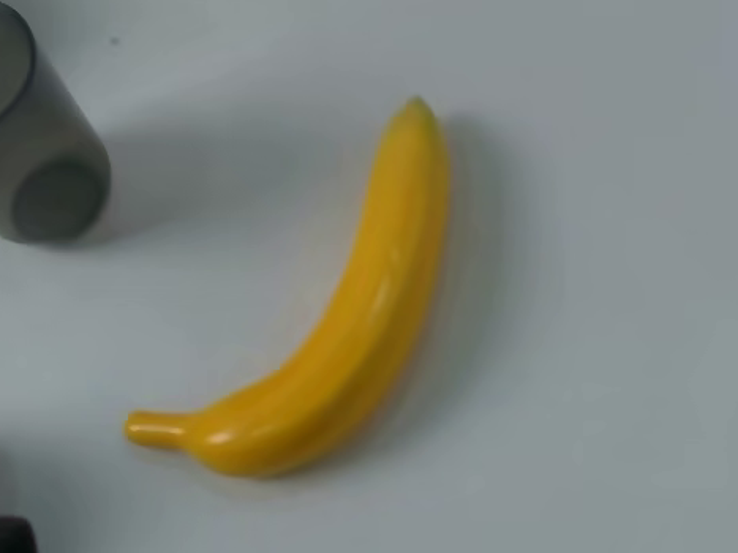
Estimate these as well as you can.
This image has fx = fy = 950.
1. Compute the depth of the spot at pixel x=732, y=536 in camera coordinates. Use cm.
36.2 cm.
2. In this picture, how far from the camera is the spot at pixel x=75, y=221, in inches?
17.3 in.
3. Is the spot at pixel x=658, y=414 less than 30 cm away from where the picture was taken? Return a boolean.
False
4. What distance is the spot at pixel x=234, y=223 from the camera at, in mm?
442 mm.
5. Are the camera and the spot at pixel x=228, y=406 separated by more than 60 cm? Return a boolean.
False
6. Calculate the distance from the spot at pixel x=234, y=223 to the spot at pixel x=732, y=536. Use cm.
24.9 cm.
